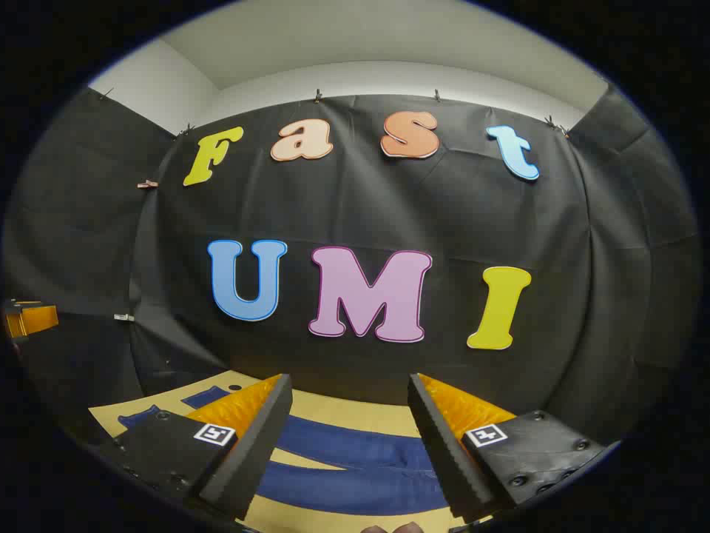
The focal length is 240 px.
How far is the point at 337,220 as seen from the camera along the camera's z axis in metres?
0.720

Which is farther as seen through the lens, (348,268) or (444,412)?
(348,268)

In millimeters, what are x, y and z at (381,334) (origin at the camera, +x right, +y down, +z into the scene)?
(83, 234, 692)

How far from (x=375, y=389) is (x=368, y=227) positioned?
0.608 m

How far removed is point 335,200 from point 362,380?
2.218 ft

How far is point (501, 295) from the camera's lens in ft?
2.083

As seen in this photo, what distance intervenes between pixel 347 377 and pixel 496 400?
584 millimetres

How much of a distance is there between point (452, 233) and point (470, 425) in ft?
2.205

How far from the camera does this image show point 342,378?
72.7cm

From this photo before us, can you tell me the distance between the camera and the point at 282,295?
74.7 centimetres

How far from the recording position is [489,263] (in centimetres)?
64.6

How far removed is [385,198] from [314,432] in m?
0.826

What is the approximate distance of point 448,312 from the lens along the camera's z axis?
667mm

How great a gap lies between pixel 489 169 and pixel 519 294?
1.580 feet

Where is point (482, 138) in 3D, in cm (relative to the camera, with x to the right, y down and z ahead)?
(47.0, -53.7, 65.5)

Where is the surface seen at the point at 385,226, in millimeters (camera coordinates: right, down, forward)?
(92, -137, 695)

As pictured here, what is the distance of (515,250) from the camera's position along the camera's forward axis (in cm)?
63.2

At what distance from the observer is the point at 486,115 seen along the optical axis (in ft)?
2.143

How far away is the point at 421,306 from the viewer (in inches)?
26.74

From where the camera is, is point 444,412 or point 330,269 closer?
point 444,412
